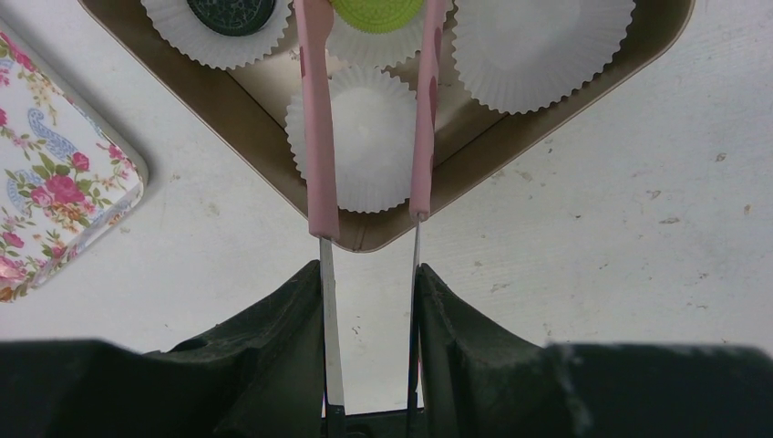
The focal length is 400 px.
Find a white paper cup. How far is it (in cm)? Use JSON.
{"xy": [535, 46], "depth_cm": 19.8}
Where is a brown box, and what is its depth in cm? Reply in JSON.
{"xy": [484, 137], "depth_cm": 22.1}
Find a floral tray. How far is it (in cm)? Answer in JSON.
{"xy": [71, 175], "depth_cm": 26.9}
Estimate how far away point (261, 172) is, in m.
0.19
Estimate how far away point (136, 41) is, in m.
0.17
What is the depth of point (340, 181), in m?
0.24
